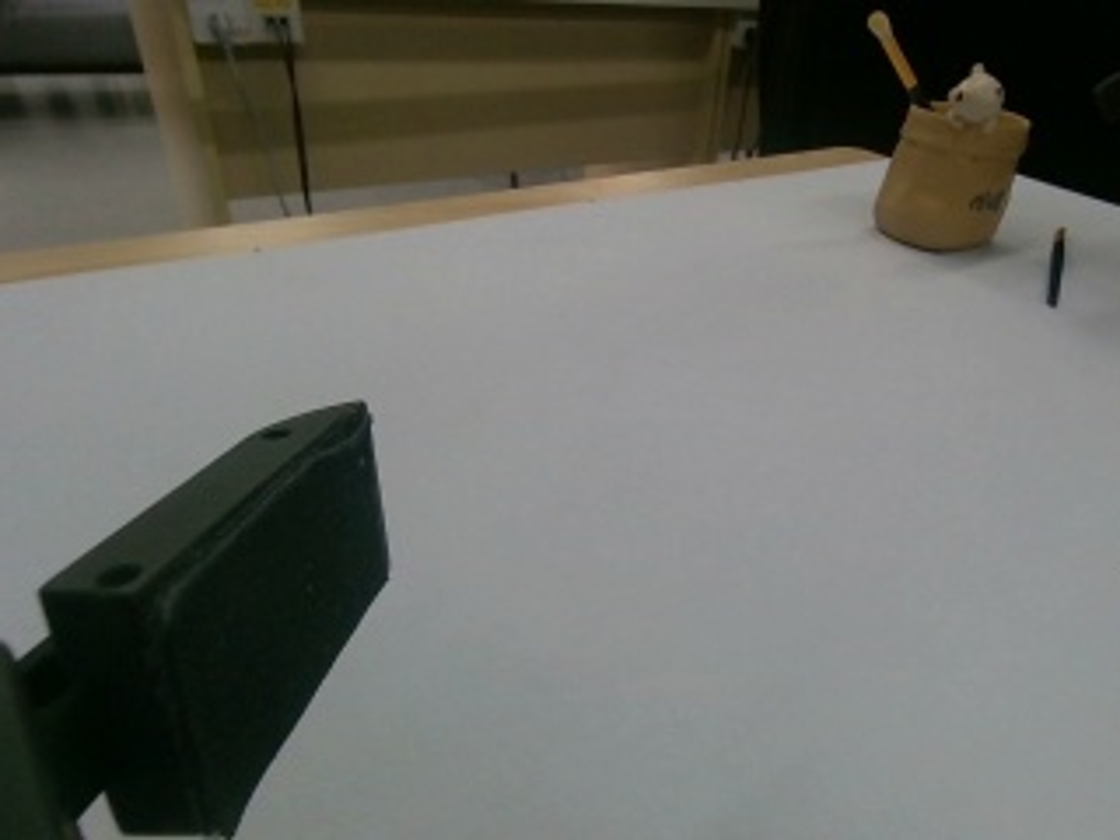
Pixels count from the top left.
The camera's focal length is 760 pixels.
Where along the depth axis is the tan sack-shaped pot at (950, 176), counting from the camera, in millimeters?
Around 447 mm.

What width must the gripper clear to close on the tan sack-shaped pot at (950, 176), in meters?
Around 0.075 m.

